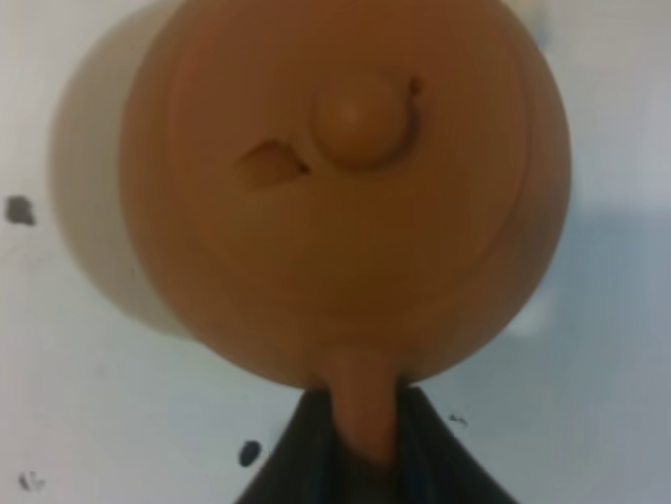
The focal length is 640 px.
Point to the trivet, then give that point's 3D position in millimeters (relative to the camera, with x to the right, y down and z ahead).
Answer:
(89, 220), at (-76, -10, 199)

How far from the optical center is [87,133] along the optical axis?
7.70 inches

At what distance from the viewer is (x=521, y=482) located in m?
0.233

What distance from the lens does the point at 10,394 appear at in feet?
0.677

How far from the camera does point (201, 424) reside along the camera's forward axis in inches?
8.48

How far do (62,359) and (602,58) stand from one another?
20.3 cm

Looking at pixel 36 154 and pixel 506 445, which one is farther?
pixel 506 445

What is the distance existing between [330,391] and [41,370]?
0.440 ft

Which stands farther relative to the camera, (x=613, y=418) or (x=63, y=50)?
(x=613, y=418)

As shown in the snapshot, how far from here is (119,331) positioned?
0.684 ft

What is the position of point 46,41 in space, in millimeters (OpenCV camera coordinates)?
(-87, -63, 195)

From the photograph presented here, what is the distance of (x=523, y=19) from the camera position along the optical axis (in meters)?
0.211

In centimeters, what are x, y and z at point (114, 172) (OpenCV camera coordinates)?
(-6.7, -2.4, 19.7)

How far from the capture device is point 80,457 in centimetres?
21.1

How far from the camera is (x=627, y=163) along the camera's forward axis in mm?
223

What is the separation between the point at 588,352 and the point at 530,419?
3.1 cm
